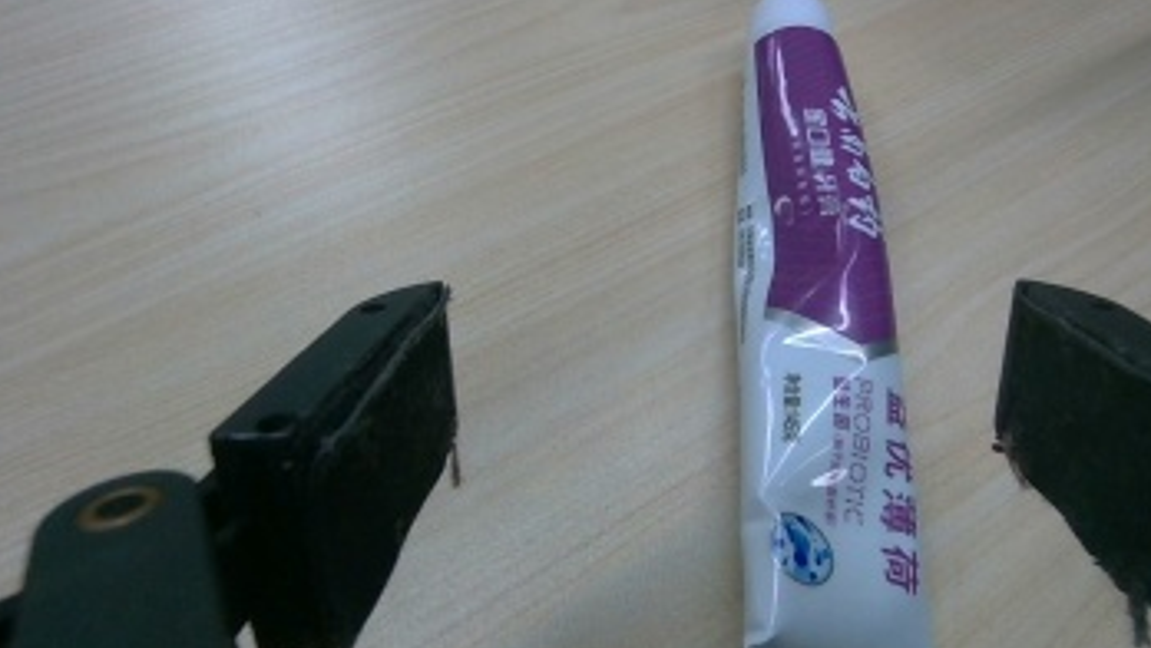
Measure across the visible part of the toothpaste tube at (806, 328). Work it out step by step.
Real size ≈ 3.3 cm
Opposite edges: (739, 330), (891, 326)
Size in pixels = √((891 - 739)² + (330 - 326)²) = 152 px
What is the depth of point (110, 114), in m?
0.223
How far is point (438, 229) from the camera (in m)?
0.197
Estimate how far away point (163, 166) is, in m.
0.209
